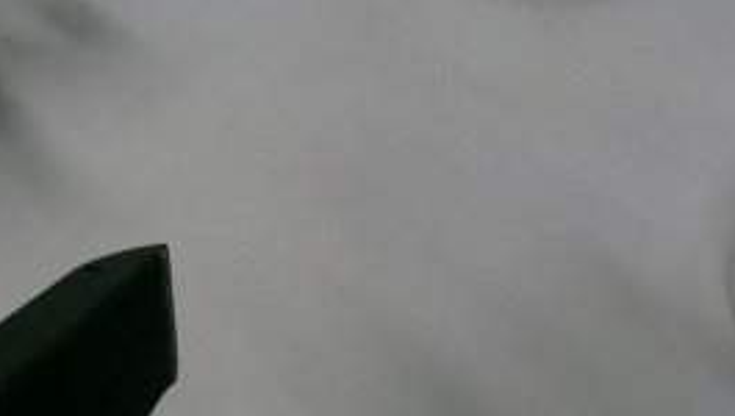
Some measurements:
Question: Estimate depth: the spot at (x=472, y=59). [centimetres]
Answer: Around 28.5 centimeters.

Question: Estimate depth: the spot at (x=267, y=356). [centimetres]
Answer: Around 22.0 centimeters.

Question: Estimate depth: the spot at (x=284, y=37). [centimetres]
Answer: Around 32.1 centimeters.

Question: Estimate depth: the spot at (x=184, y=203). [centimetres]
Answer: Around 26.9 centimeters.

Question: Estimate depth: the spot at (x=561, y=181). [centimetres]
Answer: Around 23.6 centimeters.

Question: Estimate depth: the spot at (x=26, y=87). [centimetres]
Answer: Around 33.9 centimeters.

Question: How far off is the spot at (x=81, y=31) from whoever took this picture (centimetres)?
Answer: That's 36.0 centimeters.

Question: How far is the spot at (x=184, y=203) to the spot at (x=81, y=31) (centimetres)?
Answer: 16.0 centimeters

